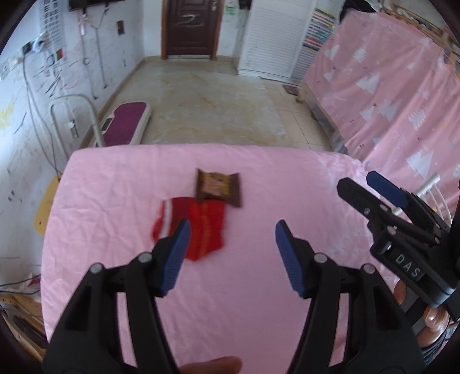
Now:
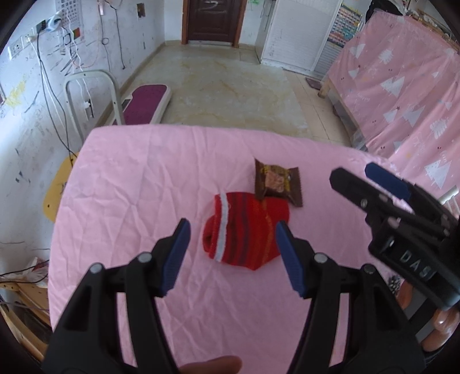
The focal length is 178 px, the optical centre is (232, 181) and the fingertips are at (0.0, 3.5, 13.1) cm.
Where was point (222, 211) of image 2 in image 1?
[166, 213]
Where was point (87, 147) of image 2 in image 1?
[69, 167]
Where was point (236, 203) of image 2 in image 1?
[177, 206]
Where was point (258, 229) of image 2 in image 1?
[195, 227]
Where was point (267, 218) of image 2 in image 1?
[202, 218]
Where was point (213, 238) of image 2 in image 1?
[157, 233]
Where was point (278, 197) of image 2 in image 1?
[217, 200]
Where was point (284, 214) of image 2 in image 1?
[219, 213]
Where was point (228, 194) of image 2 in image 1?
[172, 199]
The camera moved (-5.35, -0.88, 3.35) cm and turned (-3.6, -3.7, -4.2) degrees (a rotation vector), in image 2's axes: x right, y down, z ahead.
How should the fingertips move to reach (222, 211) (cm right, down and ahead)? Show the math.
In image 1: (166, 213)
Lens distortion: too large to triangulate
Estimated depth ≈ 15.4 cm
Right of the camera = (x - centre x) × depth / focal length = (222 - 232) × 15.4 / 178 = -0.9 cm
Down from the camera = (y - centre y) × depth / focal length = (211 - 181) × 15.4 / 178 = 2.6 cm
Offset = (right, down, depth) - fingertips = (-0.9, 2.6, 15.4) - (0.0, 3.5, 13.1) = (-0.9, -0.9, 2.3) cm
If I closed now, would that point be between the fingertips? no
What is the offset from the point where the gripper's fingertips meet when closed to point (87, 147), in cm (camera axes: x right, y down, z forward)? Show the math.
In image 1: (69, 167)
Lens distortion: too large to triangulate
Estimated depth ≈ 18.3 cm
Right of the camera ≈ -20.2 cm
Down from the camera ≈ -4.8 cm
Offset = (right, down, depth) - fingertips = (-20.2, -4.8, 18.3) - (0.0, 3.5, 13.1) = (-20.2, -8.3, 5.2) cm
If I closed now, would that point be between the fingertips? no
